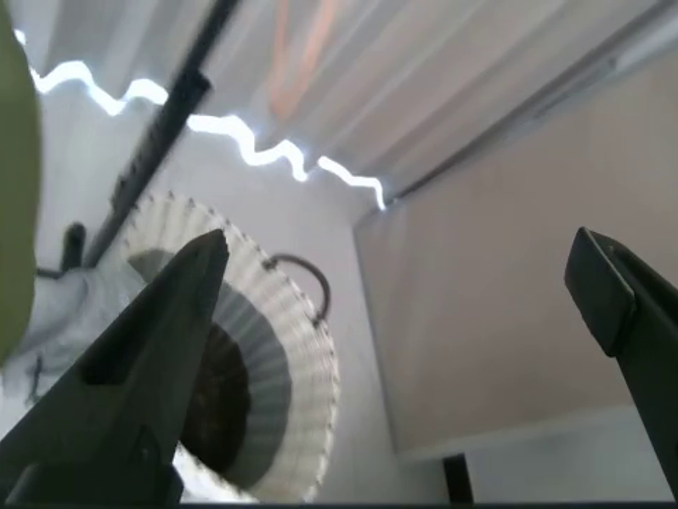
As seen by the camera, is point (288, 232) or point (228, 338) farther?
point (288, 232)

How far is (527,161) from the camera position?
1.279 metres

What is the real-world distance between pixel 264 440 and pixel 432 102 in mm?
1122

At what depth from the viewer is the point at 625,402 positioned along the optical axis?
3.184 feet

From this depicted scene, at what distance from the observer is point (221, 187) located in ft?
4.565

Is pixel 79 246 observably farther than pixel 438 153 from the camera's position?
No

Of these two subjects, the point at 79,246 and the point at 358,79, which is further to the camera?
the point at 358,79

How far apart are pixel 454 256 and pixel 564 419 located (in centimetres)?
53.8

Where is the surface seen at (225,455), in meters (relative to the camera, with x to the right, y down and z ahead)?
(-0.236, 0.421, 0.964)

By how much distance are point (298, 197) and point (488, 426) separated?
3.062 feet

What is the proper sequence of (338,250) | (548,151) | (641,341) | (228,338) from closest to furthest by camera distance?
(641,341)
(228,338)
(548,151)
(338,250)

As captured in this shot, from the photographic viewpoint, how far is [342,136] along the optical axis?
1.578 meters

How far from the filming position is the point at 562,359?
1.088 m

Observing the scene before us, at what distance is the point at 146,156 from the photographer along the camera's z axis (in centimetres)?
58.7

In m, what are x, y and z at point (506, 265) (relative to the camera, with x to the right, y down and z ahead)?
(0.468, 0.029, 1.252)

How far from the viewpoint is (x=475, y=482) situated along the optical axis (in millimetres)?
1287

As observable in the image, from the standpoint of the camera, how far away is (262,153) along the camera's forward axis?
1.565 metres

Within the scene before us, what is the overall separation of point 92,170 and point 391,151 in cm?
96.9

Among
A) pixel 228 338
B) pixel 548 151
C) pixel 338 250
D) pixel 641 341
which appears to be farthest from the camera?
pixel 338 250

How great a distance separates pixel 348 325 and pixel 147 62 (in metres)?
0.944

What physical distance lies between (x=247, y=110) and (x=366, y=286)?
697 mm

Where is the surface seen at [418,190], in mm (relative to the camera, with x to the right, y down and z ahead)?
(273, -219, 1542)

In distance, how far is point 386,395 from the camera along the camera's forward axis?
1.434 meters
